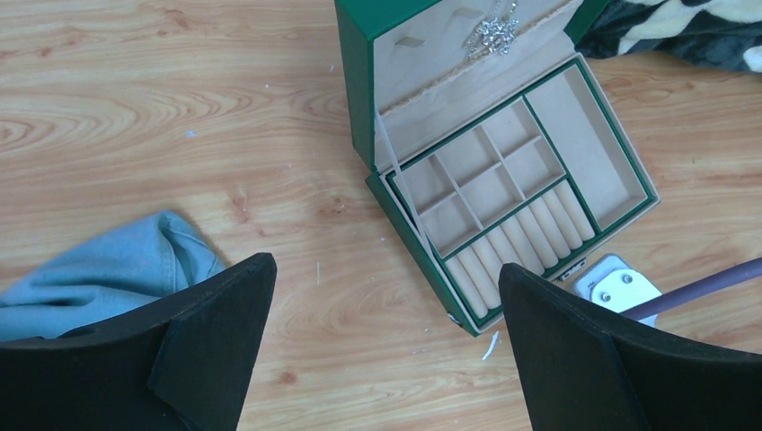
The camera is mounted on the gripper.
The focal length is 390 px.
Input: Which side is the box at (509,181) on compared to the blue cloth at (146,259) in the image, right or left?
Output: right
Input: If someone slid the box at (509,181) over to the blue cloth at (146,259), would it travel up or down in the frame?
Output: down
